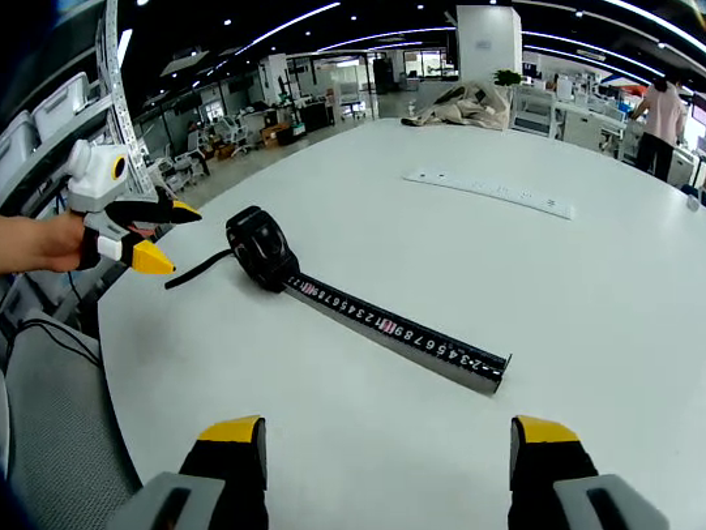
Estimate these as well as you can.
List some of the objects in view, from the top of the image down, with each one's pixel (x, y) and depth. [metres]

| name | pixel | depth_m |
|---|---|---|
| green potted plant | [503, 77] | 2.470 |
| white office chair | [350, 97] | 4.696 |
| cardboard box | [269, 135] | 3.725 |
| white office chair | [188, 161] | 3.244 |
| white power strip | [525, 197] | 0.396 |
| black tape measure | [255, 238] | 0.250 |

